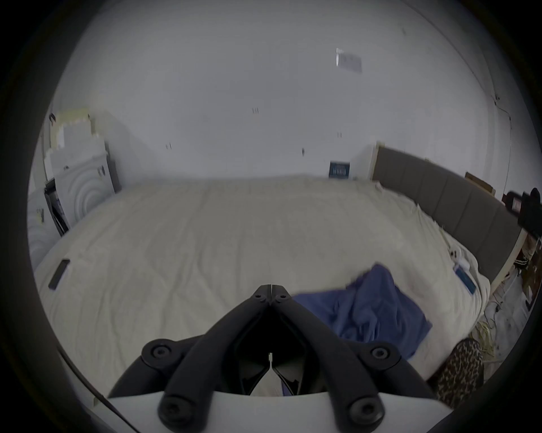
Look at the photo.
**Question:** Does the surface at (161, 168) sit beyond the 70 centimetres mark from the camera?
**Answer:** Yes.

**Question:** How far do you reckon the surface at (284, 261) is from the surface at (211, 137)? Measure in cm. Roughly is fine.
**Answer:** Approximately 97 centimetres.

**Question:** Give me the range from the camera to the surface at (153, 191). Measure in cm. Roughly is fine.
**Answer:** 81 centimetres, roughly.

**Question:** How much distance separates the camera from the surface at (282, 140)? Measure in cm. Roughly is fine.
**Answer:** About 101 centimetres from the camera.

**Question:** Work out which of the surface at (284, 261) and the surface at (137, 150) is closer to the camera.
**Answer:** Should be the surface at (284, 261).

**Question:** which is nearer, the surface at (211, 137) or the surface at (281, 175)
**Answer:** Closer: the surface at (211, 137)

